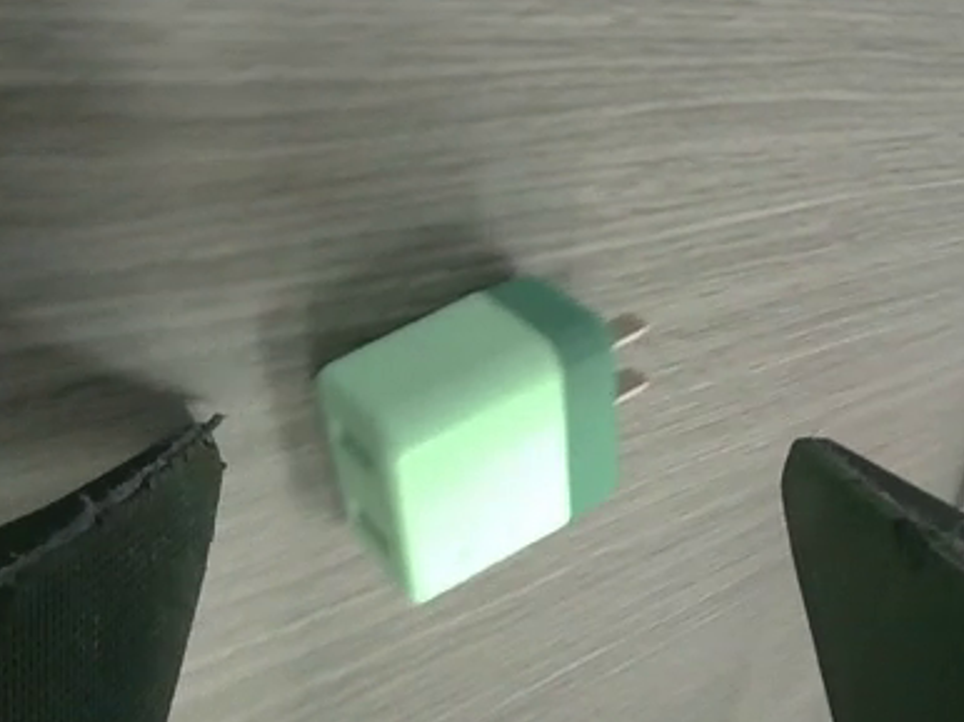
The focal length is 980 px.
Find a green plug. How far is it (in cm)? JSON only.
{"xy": [470, 423], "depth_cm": 15.0}
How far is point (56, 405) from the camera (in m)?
0.13
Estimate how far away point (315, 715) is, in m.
0.20
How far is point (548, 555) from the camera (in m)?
0.22
